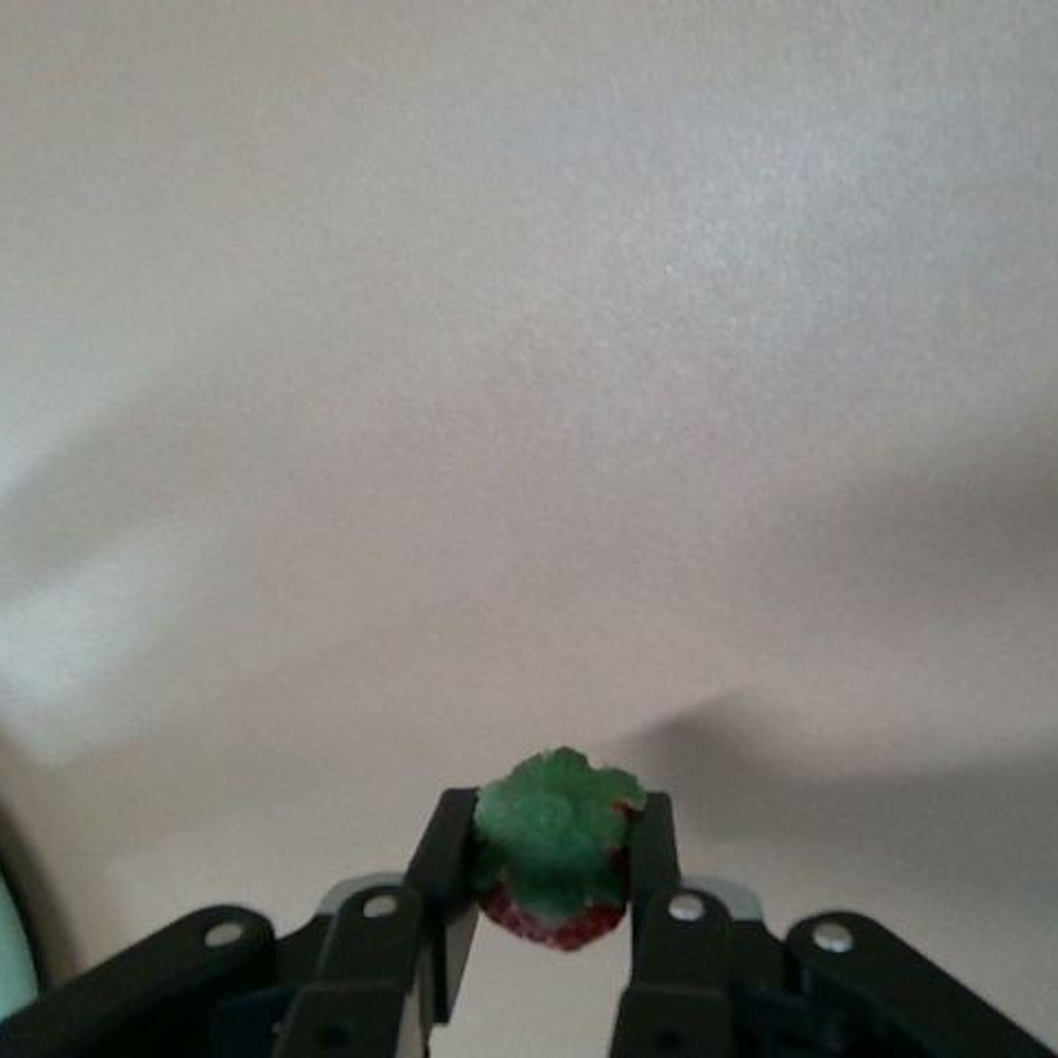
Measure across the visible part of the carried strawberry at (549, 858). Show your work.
Physical size ≈ 3.2 cm
Opposite edges: (534, 939), (571, 749)
Apparent size = √((571 − 534)² + (939 − 749)²) = 194 px
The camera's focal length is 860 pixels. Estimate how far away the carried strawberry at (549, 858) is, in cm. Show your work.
Distance = focal length × physical size ÷ apparent size = 860 × 3.2 ÷ 194 = 14.2 cm
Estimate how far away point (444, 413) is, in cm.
20.6
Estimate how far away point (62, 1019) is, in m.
0.10
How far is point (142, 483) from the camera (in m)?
0.26
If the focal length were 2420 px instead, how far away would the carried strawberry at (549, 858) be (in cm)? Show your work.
Distance = focal length × physical size ÷ apparent size = 2420 × 3.2 ÷ 194 = 39.9 cm
